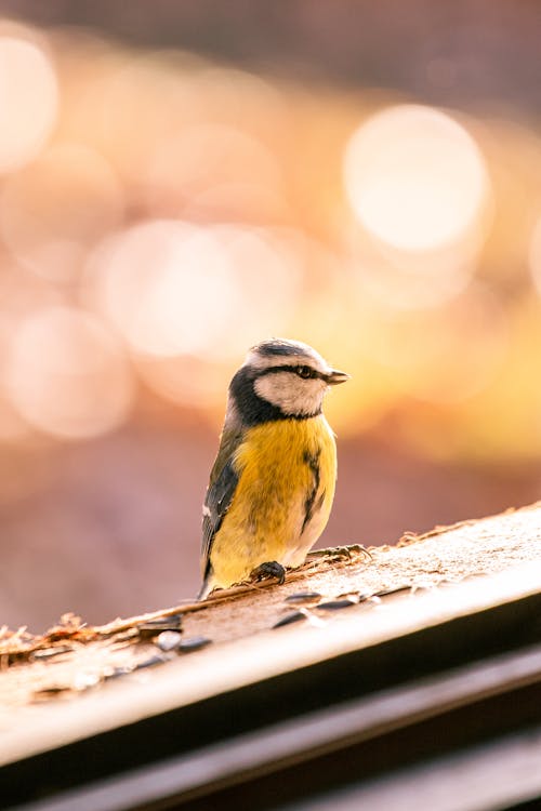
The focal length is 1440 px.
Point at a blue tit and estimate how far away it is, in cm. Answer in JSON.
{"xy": [269, 466], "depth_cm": 46.6}
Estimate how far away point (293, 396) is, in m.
0.48
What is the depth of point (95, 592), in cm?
69.1
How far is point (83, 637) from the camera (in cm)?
35.6
